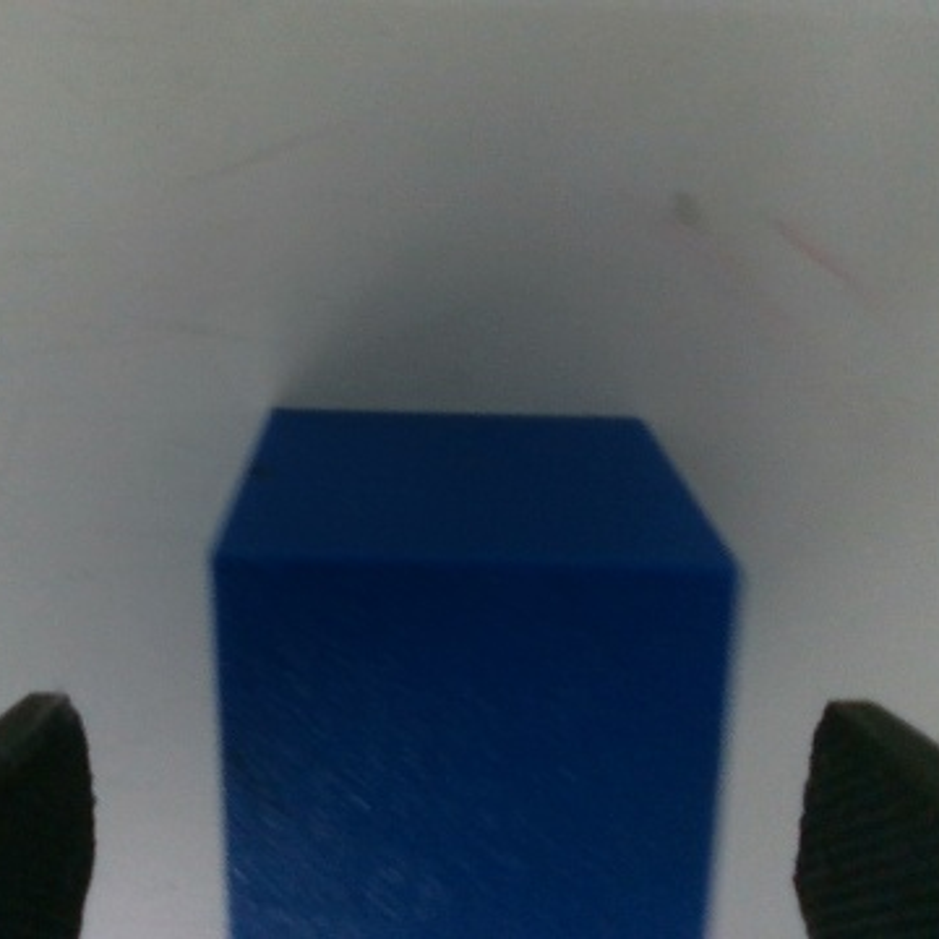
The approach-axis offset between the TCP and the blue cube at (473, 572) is 0.9 cm.
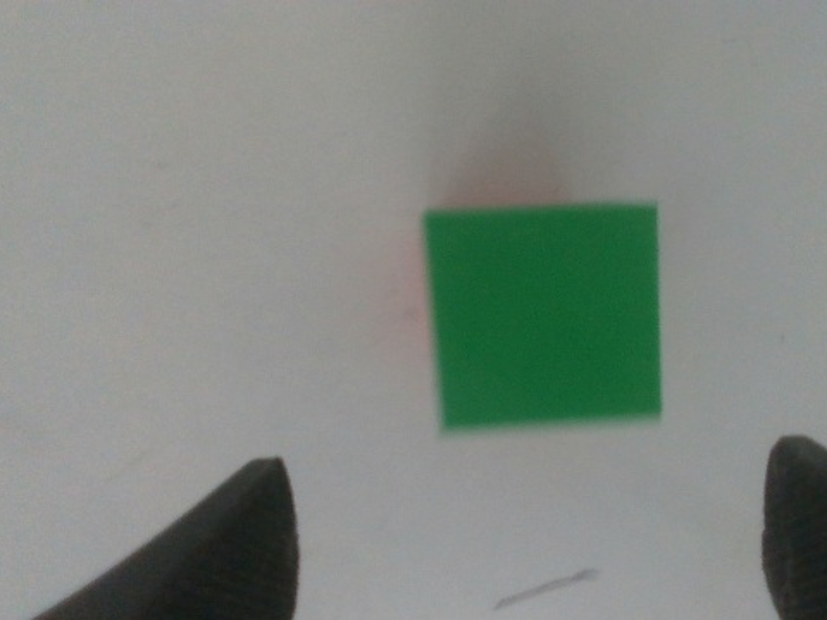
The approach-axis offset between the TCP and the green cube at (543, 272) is 5.1 cm.
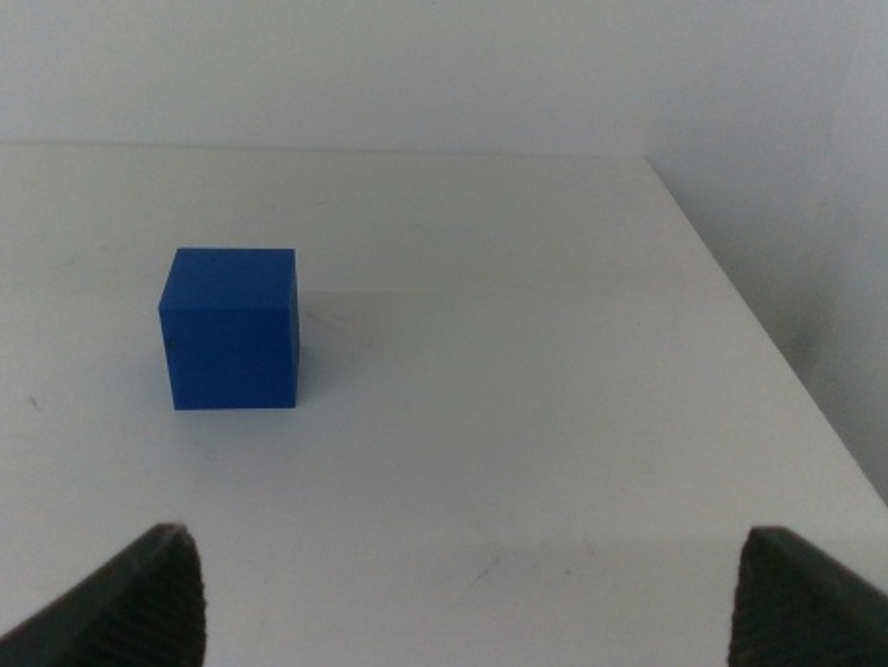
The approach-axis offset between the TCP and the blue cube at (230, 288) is 25.1 cm.
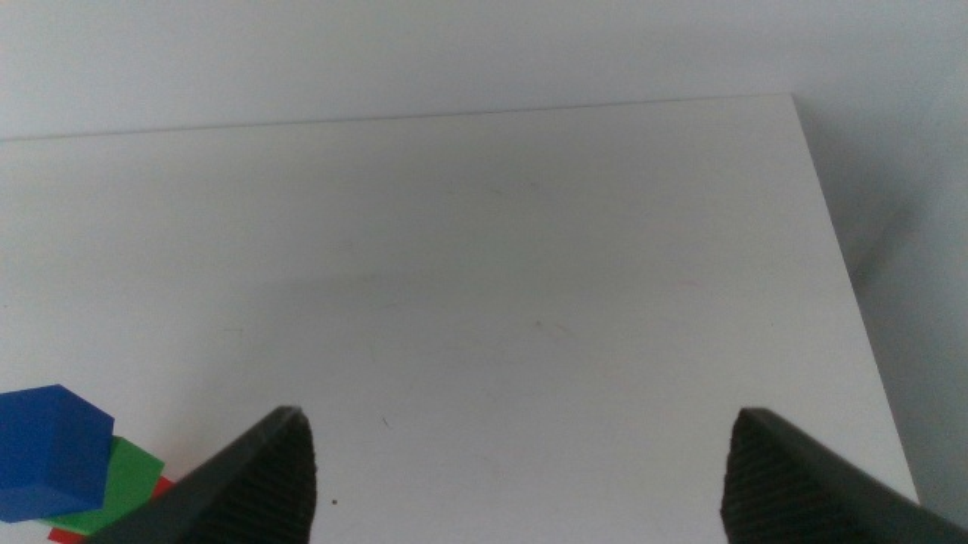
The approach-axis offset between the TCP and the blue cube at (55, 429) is 18.9 cm.
